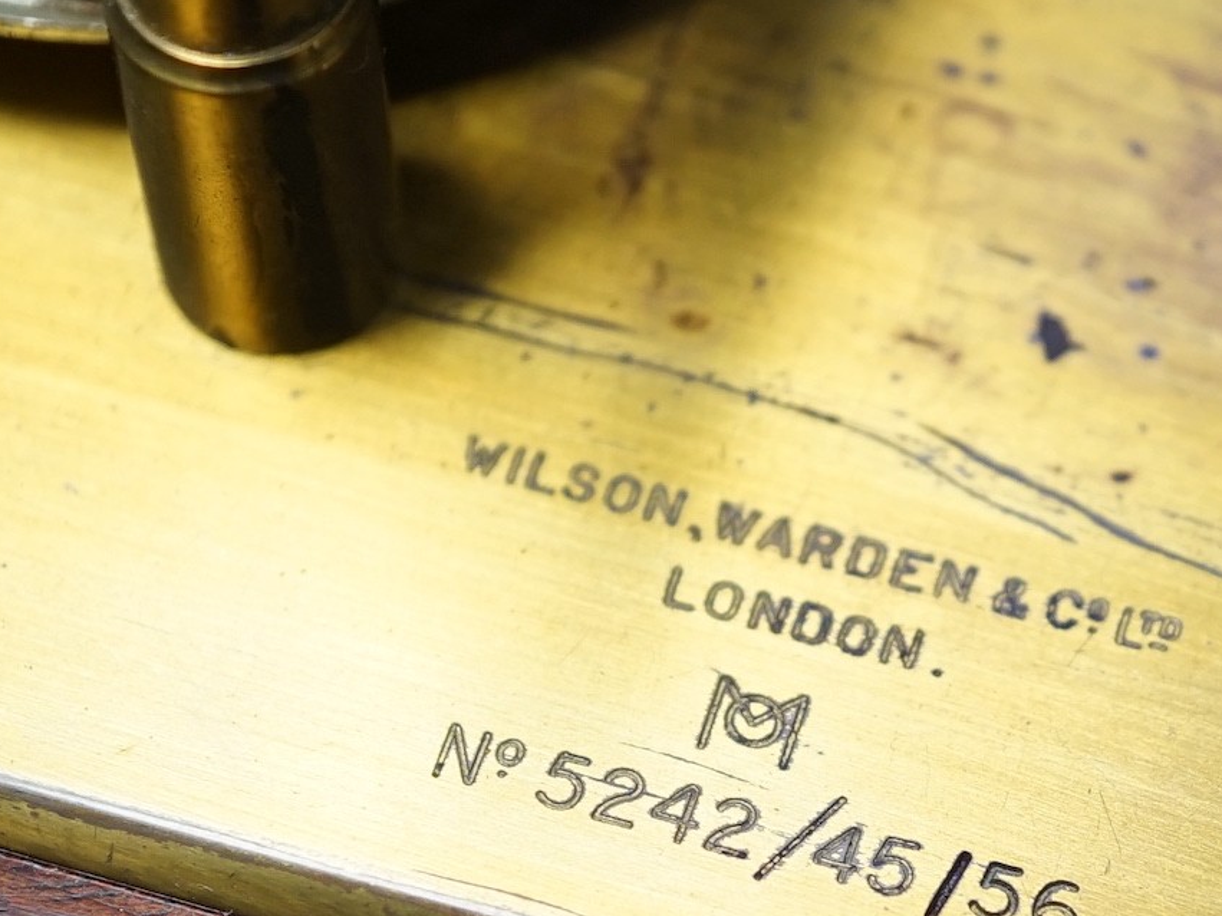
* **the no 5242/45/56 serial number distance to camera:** 211 millimetres.
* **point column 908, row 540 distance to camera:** 220 millimetres.
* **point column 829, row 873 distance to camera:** 211 millimetres.
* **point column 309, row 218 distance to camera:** 216 millimetres.
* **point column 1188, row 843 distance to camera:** 212 millimetres.
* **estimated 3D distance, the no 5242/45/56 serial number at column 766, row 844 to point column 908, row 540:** 18 millimetres.
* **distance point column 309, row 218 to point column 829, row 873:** 40 millimetres.
